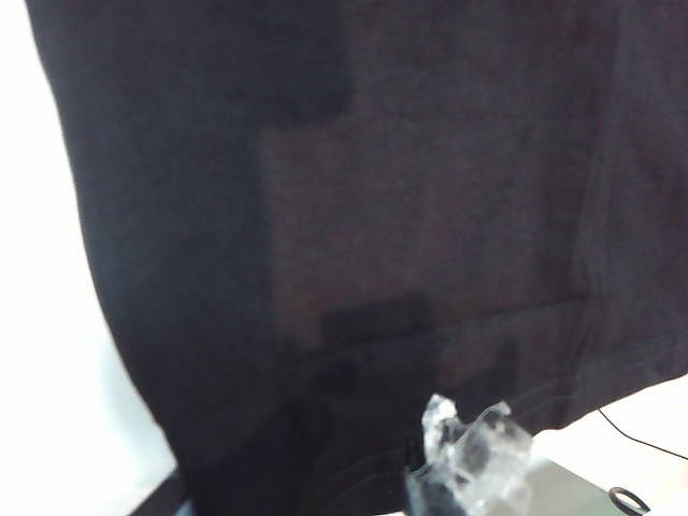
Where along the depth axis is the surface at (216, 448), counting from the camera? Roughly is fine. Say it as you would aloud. Four inches
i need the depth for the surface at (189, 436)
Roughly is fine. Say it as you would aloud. Four inches
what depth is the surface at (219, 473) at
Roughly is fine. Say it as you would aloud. Four inches
